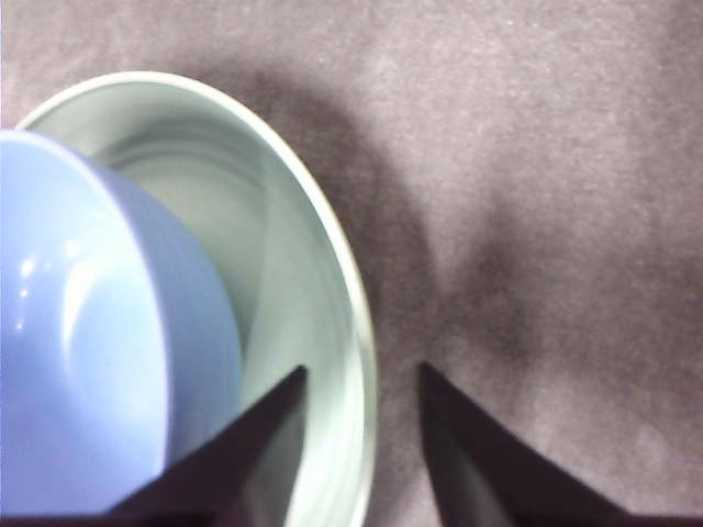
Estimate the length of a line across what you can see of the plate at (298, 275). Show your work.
Real size ≈ 14.8 cm
Edges: (114, 74), (372, 472)
Apparent size = √((372 - 114)² + (472 - 74)²) = 474 px
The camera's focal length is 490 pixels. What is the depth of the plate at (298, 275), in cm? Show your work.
Distance from the camera = focal length × real size / apparent size = 490 × 14.8 / 474 = 15.3 cm
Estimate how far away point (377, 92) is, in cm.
15.4
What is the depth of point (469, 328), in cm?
13.8
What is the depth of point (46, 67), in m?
0.224
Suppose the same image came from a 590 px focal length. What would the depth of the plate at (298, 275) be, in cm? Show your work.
Distance from the camera = focal length × real size / apparent size = 590 × 14.8 / 474 = 18.4 cm
